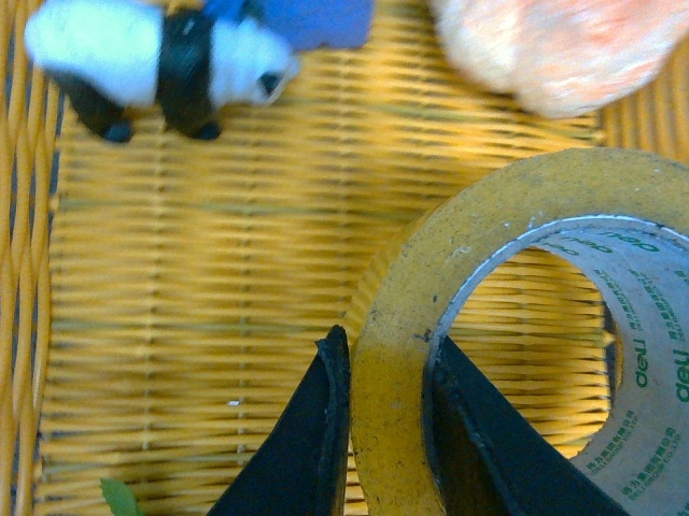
Input: Can the camera see the tape right now? (Y/N)
Output: Y.
Input: What is the distance between the camera and the surface at x=325, y=74?
Output: 0.169 m.
